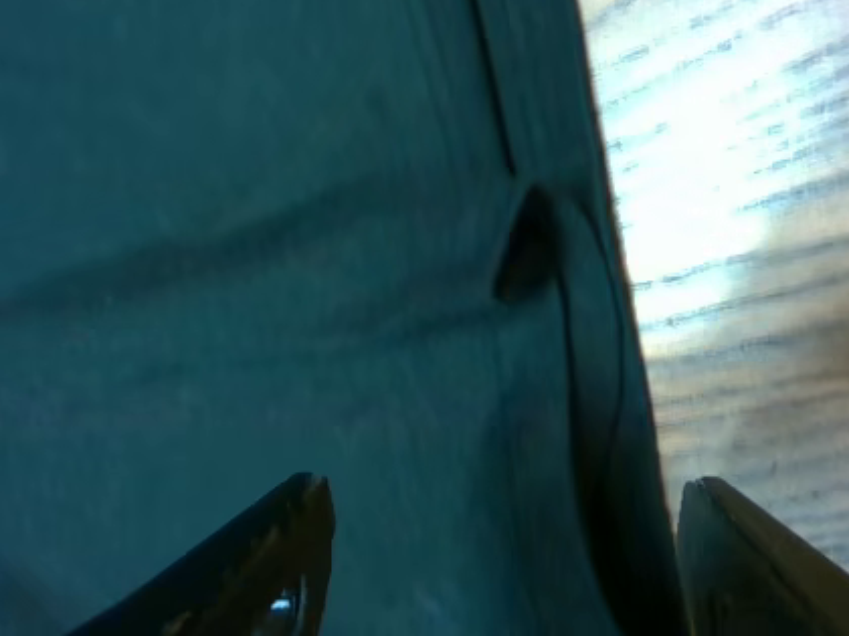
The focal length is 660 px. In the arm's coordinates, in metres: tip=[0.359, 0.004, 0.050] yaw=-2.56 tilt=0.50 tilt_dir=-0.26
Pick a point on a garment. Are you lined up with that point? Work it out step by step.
Garment: at (241, 269)
Spot straight below the gripper: (593, 406)
Error right in the image ≈ -0.103 m
Error up in the image ≈ 0.028 m
Image right, in the arm's axes = (cos(yaw), sin(yaw)) = (cos(-2.56), sin(-2.56)) = (-0.836, -0.549)
Image up, in the arm's axes = (-sin(yaw), cos(yaw)) = (0.549, -0.836)
Move = error right × image right + error up × image up = -0.103 × (-0.836, -0.549) + 0.028 × (0.549, -0.836) = (0.101, 0.033) m
New position = tip + move = (0.359, 0.004) + (0.101, 0.033) = (0.460, 0.037) m
Length of the move = √(0.101² + 0.033²) = 0.106 m
Lined up (within 0.02 m)? 0.106 ≥ 0.02, so no
